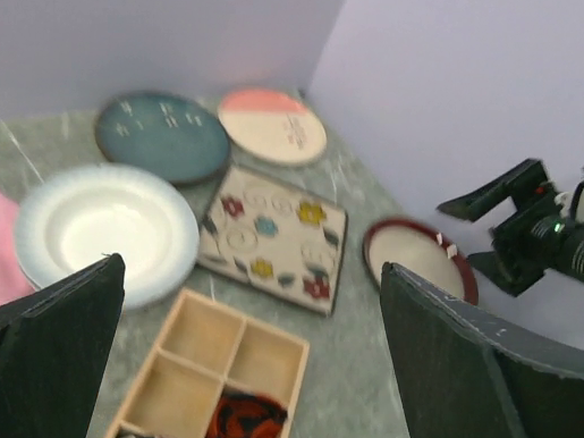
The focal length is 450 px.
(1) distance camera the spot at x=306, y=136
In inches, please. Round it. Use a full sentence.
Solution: Measured from the camera, the spot at x=306, y=136 is 33 inches away.
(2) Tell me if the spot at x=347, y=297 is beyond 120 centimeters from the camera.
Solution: no
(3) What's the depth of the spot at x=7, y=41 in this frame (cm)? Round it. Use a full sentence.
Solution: In this image, the depth of the spot at x=7, y=41 is roughly 56 centimeters.
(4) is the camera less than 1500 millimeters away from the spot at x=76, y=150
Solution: yes
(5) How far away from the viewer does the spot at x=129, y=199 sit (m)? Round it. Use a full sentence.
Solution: In this image, the depth of the spot at x=129, y=199 is roughly 0.57 meters.
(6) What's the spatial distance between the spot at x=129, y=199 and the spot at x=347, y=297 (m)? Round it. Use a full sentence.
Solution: As the crow flies, the spot at x=129, y=199 to the spot at x=347, y=297 is 0.33 meters.
